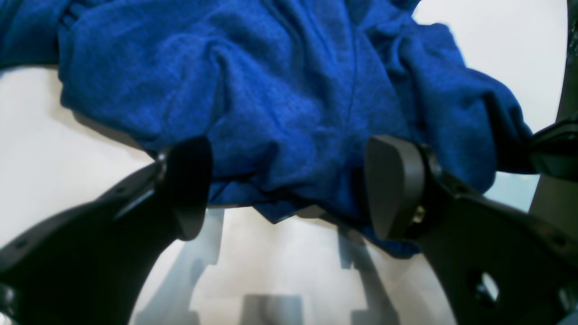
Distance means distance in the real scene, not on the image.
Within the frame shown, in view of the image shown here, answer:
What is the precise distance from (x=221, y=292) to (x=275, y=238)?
0.129ft

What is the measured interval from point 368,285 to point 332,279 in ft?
0.073

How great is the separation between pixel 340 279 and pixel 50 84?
0.215 metres

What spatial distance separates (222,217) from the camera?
0.458 feet

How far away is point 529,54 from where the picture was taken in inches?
8.81

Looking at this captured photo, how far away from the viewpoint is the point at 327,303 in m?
0.138

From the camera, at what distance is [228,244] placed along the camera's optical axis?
137mm

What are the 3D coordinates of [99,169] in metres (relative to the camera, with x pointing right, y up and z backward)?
(-0.113, -0.003, -0.142)

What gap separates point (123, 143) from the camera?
148mm

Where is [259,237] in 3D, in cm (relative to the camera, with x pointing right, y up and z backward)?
(-2.0, -4.1, -14.1)

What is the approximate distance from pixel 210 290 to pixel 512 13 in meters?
0.354

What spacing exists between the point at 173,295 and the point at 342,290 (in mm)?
91

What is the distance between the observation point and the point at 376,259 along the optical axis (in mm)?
149

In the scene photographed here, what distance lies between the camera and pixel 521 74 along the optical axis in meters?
0.215

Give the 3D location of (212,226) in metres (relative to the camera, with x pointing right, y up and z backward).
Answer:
(-0.046, -0.035, -0.139)

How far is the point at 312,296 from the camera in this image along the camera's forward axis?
137mm

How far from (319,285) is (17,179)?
0.179 m

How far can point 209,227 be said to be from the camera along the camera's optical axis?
0.139 meters
